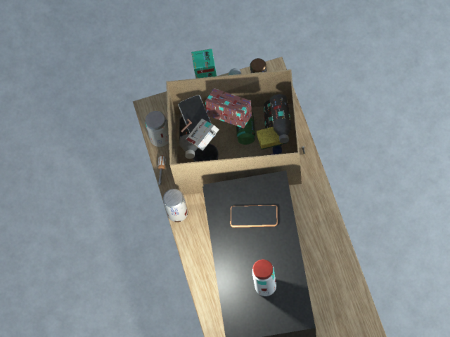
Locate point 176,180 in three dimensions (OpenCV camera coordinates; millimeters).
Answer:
(-152, 39, 3982)

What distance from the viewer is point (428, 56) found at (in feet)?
17.40

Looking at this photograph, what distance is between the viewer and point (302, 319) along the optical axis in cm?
368.2

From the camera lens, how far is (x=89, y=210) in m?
5.12

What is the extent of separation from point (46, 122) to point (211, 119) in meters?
1.34

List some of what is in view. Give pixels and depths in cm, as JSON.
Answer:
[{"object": "box", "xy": [228, 107], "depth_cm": 393.6}, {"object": "screwdriver", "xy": [161, 167], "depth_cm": 410.5}]

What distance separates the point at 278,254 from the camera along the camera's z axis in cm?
377.8

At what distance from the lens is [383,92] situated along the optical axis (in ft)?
17.21

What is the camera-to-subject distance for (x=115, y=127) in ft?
17.33

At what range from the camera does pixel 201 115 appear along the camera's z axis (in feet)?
13.19

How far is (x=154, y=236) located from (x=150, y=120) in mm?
1083

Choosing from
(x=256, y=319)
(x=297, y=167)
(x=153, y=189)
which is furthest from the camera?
(x=153, y=189)

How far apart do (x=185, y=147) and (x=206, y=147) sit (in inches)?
3.76

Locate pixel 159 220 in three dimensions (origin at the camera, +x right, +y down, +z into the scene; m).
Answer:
(-0.262, 0.211, 5.077)

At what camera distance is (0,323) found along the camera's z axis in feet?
16.22

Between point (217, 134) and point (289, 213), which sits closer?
point (289, 213)

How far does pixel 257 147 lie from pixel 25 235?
4.520 ft

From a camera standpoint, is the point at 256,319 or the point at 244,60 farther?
the point at 244,60
